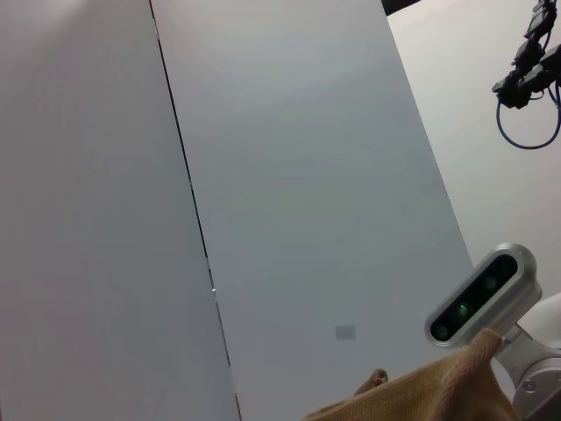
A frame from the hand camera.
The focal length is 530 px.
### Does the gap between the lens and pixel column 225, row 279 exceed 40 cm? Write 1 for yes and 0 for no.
1

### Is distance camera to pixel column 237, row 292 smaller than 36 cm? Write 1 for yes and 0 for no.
0

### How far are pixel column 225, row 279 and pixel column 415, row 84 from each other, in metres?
1.32 m.

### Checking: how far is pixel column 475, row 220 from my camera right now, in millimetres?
1740 mm.

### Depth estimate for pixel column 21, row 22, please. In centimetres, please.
69 cm.

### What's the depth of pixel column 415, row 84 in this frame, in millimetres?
1895 mm.

